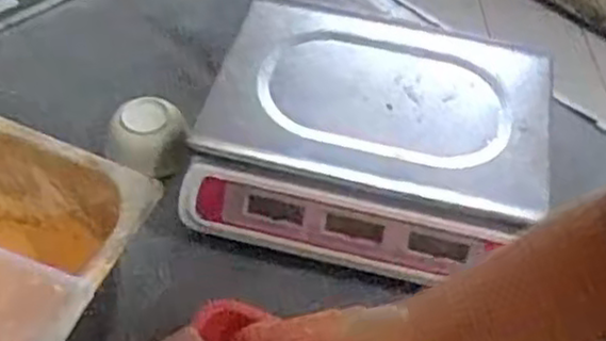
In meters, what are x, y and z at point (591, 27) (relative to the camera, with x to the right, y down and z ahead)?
(0.823, -0.407, 2.149)

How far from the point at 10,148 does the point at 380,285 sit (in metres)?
0.359

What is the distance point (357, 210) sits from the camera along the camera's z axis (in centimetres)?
69.9

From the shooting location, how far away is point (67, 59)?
967 mm

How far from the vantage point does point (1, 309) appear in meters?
0.549

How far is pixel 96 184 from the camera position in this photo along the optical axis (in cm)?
64.3

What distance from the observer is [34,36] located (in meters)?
0.953

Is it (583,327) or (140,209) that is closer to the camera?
(583,327)

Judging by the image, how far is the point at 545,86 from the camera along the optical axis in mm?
774

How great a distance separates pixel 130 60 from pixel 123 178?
0.403 m

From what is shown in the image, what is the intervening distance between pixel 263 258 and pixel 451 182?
0.198 m

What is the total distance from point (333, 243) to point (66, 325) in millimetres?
264

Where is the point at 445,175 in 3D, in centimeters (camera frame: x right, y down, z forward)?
(13.0, 0.4, 70.3)

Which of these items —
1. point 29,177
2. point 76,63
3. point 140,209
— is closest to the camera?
point 140,209

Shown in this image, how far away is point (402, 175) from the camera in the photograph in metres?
0.695

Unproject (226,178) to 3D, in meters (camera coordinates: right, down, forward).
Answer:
(-0.070, 0.007, 0.708)

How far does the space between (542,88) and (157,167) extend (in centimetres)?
40.2

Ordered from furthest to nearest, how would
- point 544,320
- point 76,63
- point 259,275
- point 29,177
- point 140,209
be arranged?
1. point 76,63
2. point 259,275
3. point 29,177
4. point 140,209
5. point 544,320

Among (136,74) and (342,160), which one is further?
(136,74)

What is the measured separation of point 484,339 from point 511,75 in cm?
41.5

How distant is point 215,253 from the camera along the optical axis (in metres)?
0.755

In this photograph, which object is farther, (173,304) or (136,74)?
(136,74)

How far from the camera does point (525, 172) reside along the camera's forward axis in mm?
709
